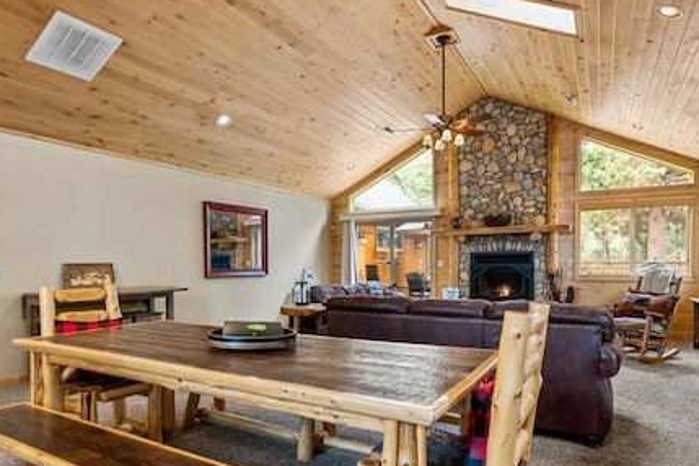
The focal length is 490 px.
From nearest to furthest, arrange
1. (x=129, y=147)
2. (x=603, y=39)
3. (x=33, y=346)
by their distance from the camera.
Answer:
(x=33, y=346), (x=603, y=39), (x=129, y=147)

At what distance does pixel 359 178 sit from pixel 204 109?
4172 millimetres

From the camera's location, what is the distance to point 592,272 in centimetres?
782

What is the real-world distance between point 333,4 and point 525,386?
12.8 feet

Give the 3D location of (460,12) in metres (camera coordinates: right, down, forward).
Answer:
(1.01, -2.02, 4.72)

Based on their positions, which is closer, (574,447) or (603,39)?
(574,447)

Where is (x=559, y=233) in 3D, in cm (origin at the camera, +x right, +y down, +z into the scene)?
(336, 4, 796)

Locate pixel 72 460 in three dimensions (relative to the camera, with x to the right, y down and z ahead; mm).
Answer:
(-1046, 858, 1729)

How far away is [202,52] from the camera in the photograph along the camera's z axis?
4509 mm

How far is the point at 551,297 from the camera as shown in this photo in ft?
25.6

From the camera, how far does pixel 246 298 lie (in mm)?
7313

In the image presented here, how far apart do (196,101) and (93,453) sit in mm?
4054

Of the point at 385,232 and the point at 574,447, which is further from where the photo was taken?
the point at 385,232

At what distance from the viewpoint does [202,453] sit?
9.14ft

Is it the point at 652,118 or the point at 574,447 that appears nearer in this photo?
the point at 574,447

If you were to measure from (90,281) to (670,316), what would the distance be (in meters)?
6.33

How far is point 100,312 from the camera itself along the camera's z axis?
120 inches

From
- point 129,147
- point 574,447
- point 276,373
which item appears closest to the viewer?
point 276,373

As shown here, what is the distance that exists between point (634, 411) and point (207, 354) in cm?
337

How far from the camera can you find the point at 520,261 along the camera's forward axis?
812cm

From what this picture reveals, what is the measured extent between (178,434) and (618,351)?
2920 mm

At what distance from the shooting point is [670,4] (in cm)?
328

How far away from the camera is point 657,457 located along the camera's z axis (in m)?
2.84
